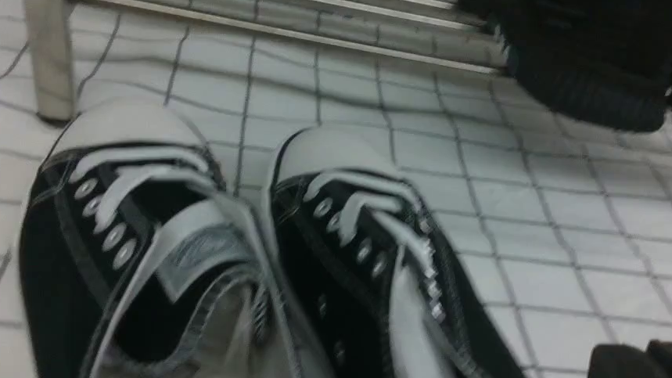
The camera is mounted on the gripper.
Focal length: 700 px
Q: Please report the distance between the lens and the cloth seen at <568, 246>. Measure in centimeters. Tell me briefly.
A: Estimated at 40.3 cm.
Q: How far back from the lens is the point at <290, 160>, in centimeters? Tell me briefly.
A: Close to 34.1 cm.
Q: Along the viewing direction, how far away is the point at <215, 92>, in centimeters? Tell me briefly.
A: Depth: 46.7 cm.
Q: So how far away from us is the point at <495, 254> in this picture, in centimeters? Answer in a sentence.
A: It's 38.3 cm away.
Q: How much deeper does the point at <568, 192> sit in the image than the point at <108, 174>, in centimeters? Tell me briefly.
A: 17.5 cm more distance.
Q: How far off is the point at <541, 317> from whoever took this picture, in centimeters? Answer in a sentence.
A: I'd estimate 34.7 cm.
Q: Find the distance between the point at <45, 121> and the camera. Measure in centimeters. Tell me briefly.
A: 40.4 cm from the camera.
Q: Straight-line distance, the point at <45, 121> to the point at <108, 174>, in centimeters? Tell me briefly.
A: Estimated: 15.1 cm.
